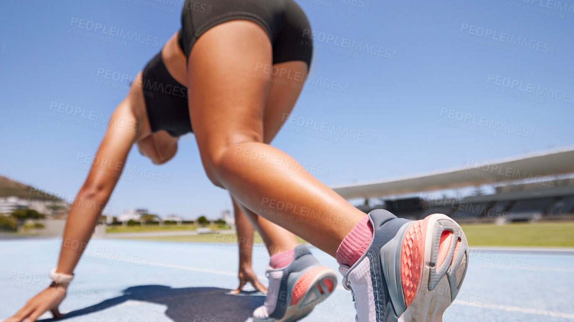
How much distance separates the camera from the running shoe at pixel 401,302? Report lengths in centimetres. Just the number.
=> 48.1
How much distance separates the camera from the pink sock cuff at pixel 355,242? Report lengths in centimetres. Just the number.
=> 52.1
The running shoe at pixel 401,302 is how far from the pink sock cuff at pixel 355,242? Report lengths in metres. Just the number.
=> 0.088
